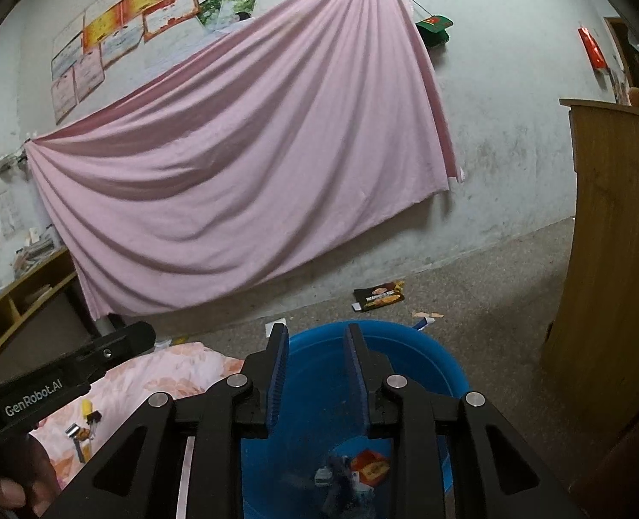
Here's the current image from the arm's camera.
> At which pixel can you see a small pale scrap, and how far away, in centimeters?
(428,315), 91.9 cm
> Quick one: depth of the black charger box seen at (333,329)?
I can't spot any black charger box.
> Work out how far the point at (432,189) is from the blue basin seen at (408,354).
My estimate is 82.3 cm.
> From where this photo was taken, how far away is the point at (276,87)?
Estimated at 77.6 cm.
